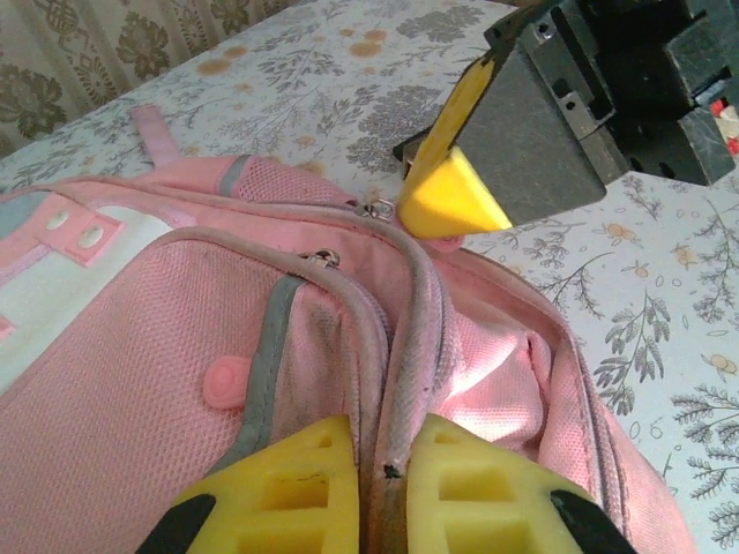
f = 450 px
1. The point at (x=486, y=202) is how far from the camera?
I'd say 5.9 in.
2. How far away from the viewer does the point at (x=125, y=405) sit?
Roughly 5.5 in from the viewpoint.
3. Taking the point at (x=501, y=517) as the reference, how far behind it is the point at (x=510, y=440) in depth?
Approximately 2.1 in.
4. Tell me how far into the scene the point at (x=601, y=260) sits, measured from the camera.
It's 12.7 in away.
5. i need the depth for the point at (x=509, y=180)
It's about 5.8 in away.
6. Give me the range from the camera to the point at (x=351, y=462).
The point at (x=351, y=462) sits about 2.9 in away.
